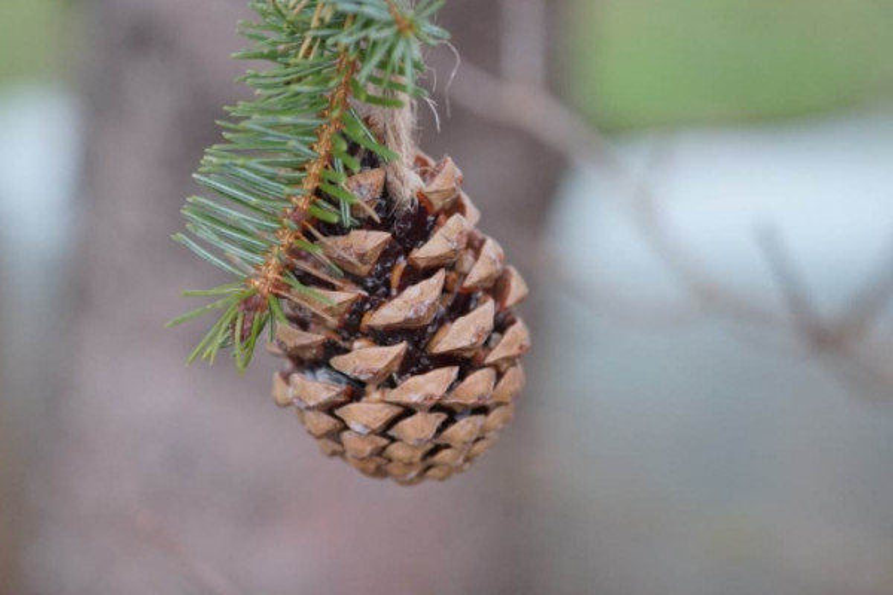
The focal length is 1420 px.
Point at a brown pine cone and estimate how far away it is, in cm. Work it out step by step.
Location: (405, 332)
Opposite edges: (393, 478), (420, 156)
Size in the image = √((420 - 393)² + (478 - 156)²) = 323 px
Physical size ≈ 7.6 cm
Depth = focal length × physical size / size in the image = 1420 × 7.6 / 323 = 33.4 cm
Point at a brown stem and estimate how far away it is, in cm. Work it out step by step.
Location: (308, 185)
Opposite edges: (264, 304), (353, 60)
Size in the image = √((353 - 264)² + (304 - 60)²) = 260 px
Physical size ≈ 5.6 cm
Depth = focal length × physical size / size in the image = 1420 × 5.6 / 260 = 30.6 cm
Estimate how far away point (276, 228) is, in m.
0.308
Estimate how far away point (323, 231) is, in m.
0.321
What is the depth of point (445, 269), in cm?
33.6
